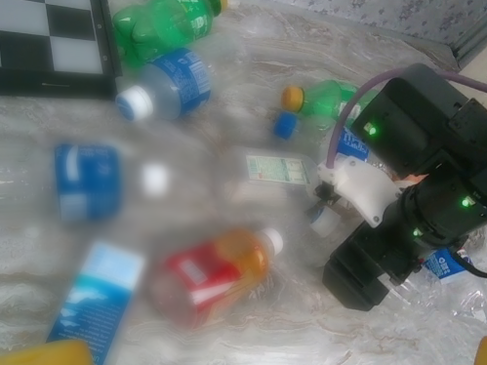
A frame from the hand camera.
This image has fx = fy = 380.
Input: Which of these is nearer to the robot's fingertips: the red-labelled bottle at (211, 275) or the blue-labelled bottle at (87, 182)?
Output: The red-labelled bottle.
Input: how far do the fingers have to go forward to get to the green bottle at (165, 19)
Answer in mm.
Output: 386 mm.
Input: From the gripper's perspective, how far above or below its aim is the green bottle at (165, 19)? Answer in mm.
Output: Up 87 mm.
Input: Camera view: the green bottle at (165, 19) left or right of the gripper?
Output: Left.
